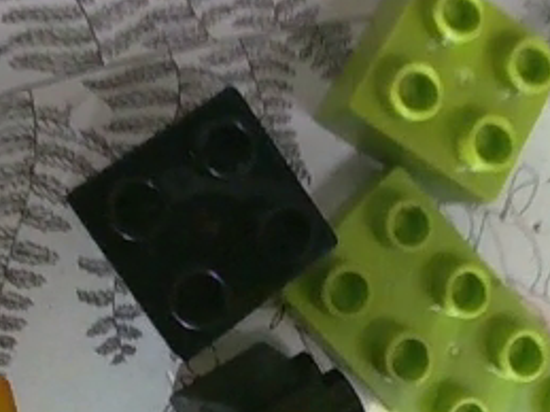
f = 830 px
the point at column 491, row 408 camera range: 0.153 m
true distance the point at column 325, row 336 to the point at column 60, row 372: 0.045 m
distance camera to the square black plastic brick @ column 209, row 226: 0.128 m
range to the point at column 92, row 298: 0.144 m
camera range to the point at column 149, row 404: 0.147 m
